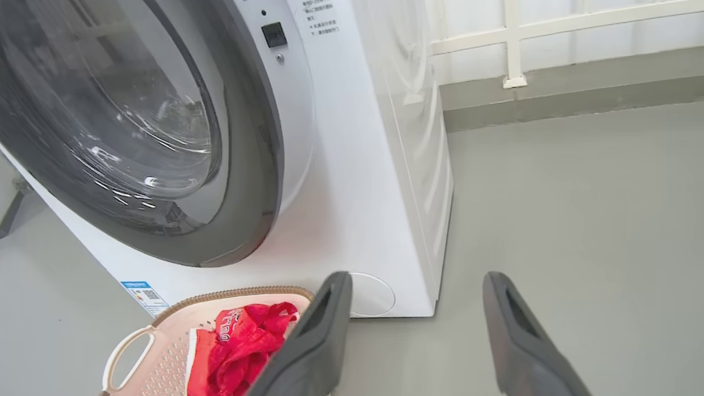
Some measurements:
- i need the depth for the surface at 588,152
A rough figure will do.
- 89 cm.
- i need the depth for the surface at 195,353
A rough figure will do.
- 59 cm.
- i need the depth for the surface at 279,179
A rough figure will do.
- 46 cm.
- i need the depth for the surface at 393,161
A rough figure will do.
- 45 cm.
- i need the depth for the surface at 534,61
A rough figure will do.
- 127 cm.
